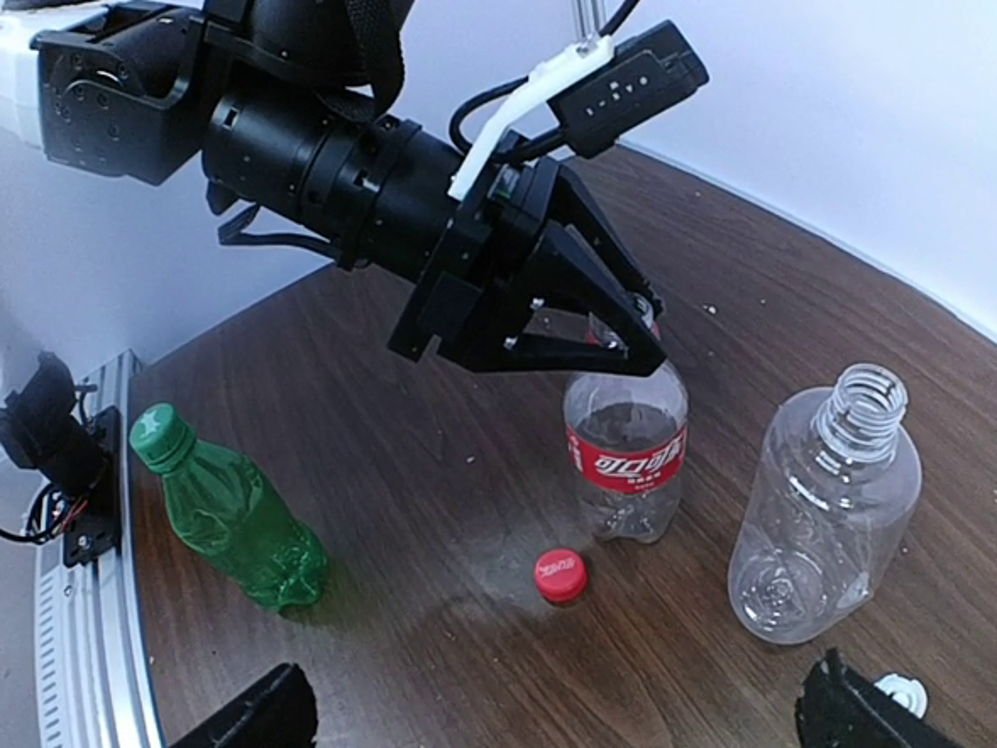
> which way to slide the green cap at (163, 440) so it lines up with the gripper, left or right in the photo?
right
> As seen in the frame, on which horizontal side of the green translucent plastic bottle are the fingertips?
right
